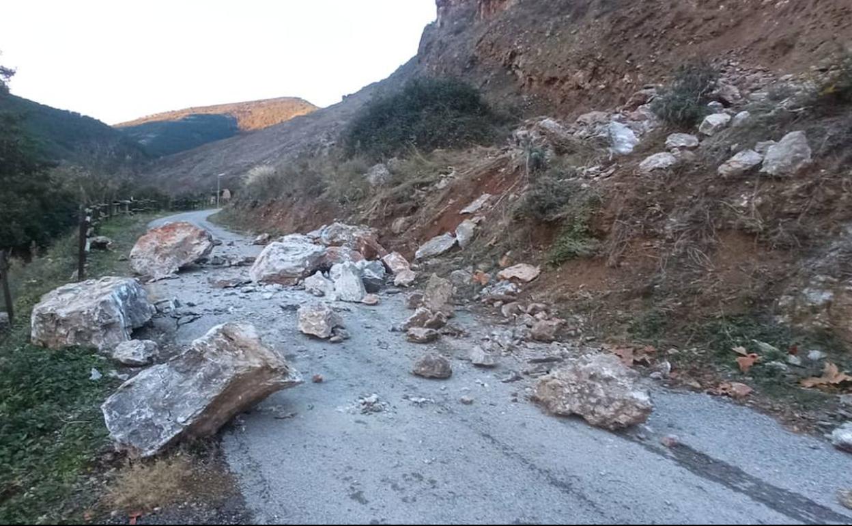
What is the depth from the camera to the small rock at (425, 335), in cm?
548.0
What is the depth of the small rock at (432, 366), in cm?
452.7
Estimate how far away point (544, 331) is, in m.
5.396
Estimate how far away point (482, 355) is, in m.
4.801
